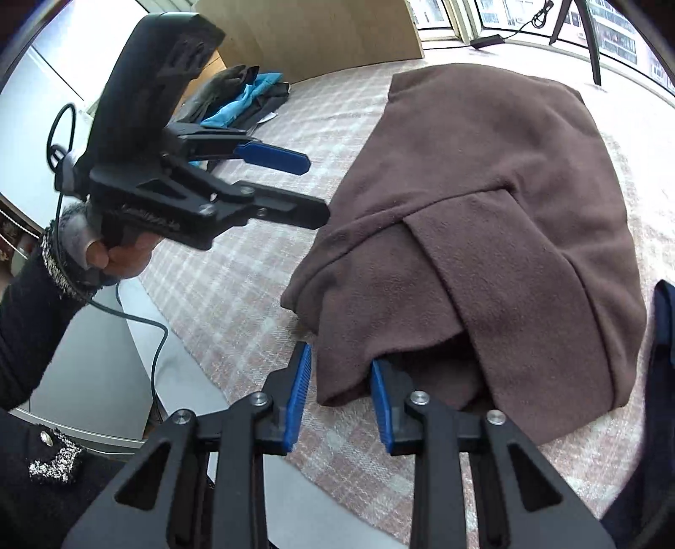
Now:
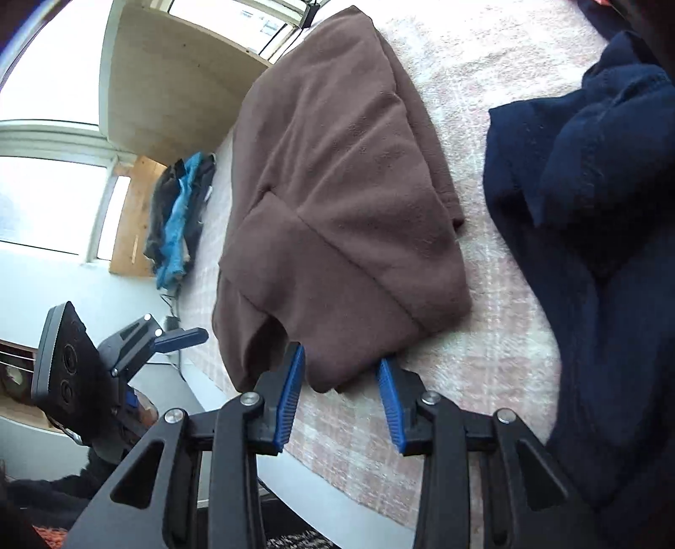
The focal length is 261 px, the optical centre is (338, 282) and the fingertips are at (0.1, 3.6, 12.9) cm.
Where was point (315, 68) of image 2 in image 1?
[566, 123]
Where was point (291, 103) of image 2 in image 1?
[539, 132]
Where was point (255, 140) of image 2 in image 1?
[485, 127]
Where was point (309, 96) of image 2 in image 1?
[570, 147]
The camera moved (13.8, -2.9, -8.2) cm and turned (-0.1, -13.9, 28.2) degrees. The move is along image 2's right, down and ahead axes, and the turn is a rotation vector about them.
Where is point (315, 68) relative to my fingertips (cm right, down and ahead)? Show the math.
Match in image 1: (566, 123)
Lens distortion: too large to triangulate
Estimated depth ≈ 15.2 cm
Right of the camera ≈ -1.8 cm
Down from the camera ≈ -16.8 cm
Offset = (right, down, depth) - fingertips = (-1.8, -16.8, 15.2) - (0.1, 3.6, 12.9) = (-1.9, -20.4, 2.3) cm
Between the fingers? no
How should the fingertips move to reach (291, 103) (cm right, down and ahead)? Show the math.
Match in image 1: (539, 132)
Lens distortion: too large to triangulate
Estimated depth ≈ 17.1 cm
Right of the camera ≈ -3.8 cm
Down from the camera ≈ -14.4 cm
Offset = (right, down, depth) - fingertips = (-3.8, -14.4, 17.1) - (0.1, 3.6, 12.9) = (-3.9, -18.0, 4.2) cm
Between the fingers? no
